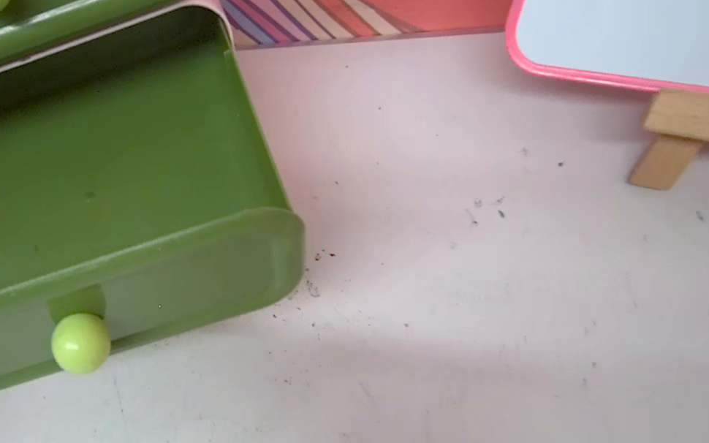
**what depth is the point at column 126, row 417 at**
0.255 m, roughly.

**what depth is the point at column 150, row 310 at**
0.201 m, roughly.

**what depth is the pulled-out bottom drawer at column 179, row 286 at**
0.197 m, roughly.

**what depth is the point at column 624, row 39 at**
0.332 m, roughly.

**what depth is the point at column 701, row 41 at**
0.322 m, roughly.

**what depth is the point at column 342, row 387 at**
0.274 m, roughly.

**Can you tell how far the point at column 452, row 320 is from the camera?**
Looks like 0.301 m.

